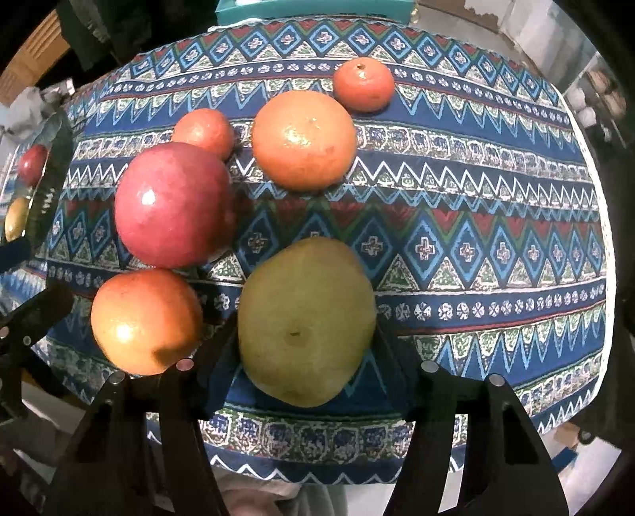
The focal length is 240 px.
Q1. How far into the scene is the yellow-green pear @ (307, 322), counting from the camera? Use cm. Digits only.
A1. 8.4

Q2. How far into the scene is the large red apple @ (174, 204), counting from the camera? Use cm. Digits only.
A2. 9.7

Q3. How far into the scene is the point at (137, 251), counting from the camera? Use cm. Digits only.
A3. 10.4

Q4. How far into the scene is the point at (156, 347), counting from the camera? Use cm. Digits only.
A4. 9.1

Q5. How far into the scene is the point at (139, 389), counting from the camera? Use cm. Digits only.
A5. 6.2

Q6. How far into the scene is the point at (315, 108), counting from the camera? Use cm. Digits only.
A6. 11.6

